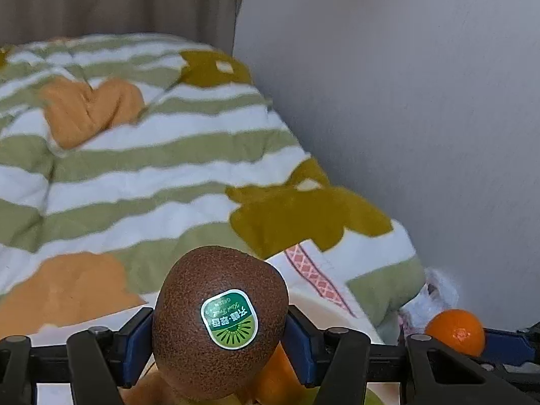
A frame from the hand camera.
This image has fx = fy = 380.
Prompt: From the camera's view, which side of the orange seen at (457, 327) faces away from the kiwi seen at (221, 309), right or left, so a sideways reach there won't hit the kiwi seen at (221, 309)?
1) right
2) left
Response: 1)

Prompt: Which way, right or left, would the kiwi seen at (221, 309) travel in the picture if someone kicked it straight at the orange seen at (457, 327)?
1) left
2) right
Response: 2)

